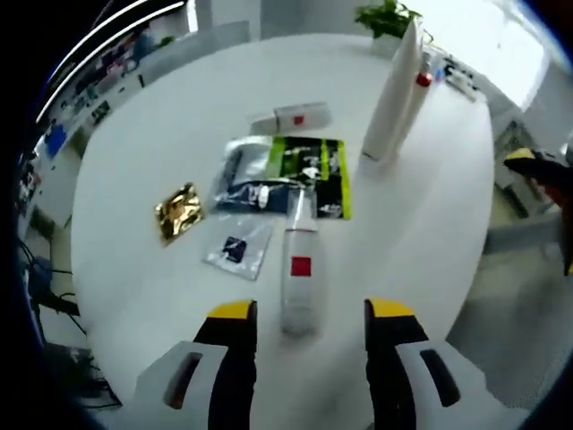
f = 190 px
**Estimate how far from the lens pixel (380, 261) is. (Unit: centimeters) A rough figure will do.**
17

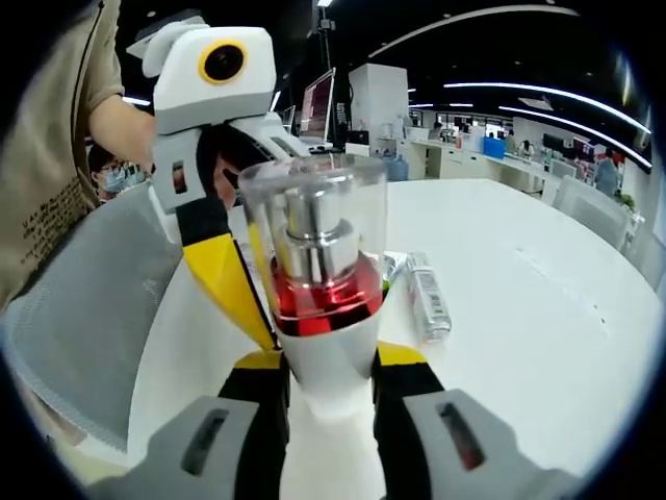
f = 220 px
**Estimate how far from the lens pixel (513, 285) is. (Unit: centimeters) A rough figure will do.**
22

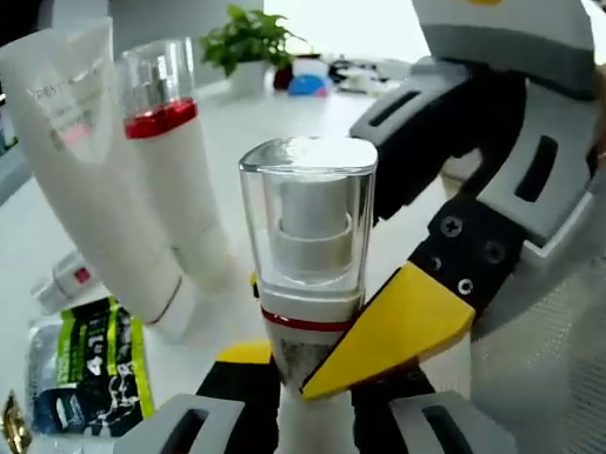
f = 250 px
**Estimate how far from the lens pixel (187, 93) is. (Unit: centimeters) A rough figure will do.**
11

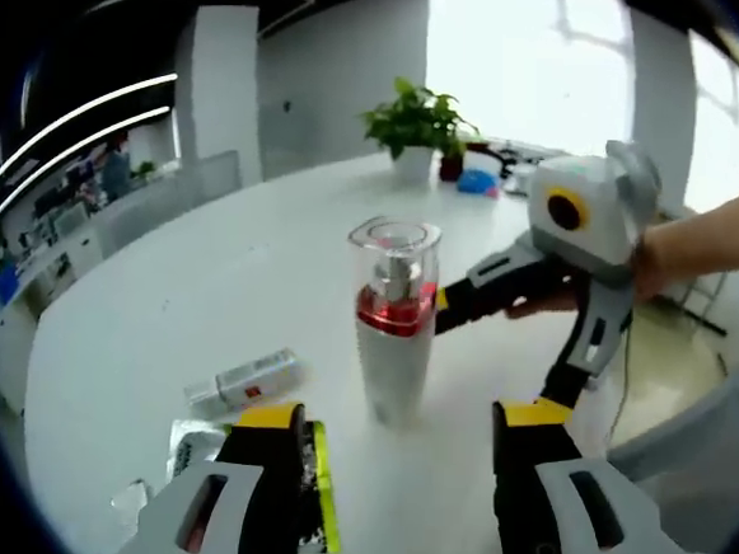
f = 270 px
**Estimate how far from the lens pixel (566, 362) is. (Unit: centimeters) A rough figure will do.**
11

